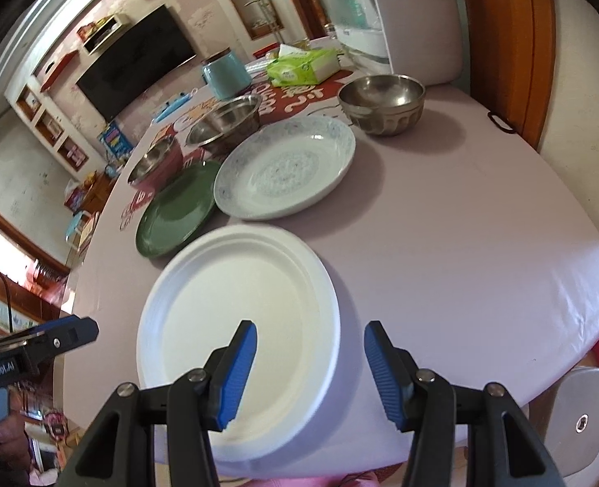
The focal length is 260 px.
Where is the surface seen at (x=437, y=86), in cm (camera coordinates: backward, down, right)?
(-32.5, -27.4, 23.0)

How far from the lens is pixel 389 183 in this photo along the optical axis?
0.244 m

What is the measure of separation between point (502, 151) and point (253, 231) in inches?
11.94

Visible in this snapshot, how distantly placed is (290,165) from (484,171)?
22.9 cm

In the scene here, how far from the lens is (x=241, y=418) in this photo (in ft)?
0.548

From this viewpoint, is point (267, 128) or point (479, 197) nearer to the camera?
point (479, 197)

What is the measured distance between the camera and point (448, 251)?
18.4 cm

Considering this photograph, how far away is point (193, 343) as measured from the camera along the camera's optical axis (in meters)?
0.221

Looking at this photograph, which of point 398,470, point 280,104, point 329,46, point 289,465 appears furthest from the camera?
point 329,46

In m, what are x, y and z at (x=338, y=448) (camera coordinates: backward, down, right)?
(-0.133, 0.144, 0.026)

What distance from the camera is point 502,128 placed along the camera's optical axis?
0.228 metres

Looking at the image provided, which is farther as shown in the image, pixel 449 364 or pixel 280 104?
pixel 280 104

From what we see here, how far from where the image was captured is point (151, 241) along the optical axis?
33.2cm

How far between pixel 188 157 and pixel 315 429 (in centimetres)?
50.1

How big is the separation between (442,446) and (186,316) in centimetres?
25.7

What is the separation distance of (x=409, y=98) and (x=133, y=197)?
1.875 ft

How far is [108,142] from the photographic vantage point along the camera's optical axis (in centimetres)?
185.3

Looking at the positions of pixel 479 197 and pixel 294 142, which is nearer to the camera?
pixel 479 197

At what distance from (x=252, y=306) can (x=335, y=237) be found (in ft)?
0.321

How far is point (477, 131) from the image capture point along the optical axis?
9.58 inches

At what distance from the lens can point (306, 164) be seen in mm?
293

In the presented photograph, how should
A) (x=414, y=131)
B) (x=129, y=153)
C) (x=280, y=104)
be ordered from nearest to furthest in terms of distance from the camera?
(x=414, y=131)
(x=280, y=104)
(x=129, y=153)

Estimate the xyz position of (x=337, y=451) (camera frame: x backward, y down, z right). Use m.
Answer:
(-0.132, 0.146, 0.025)
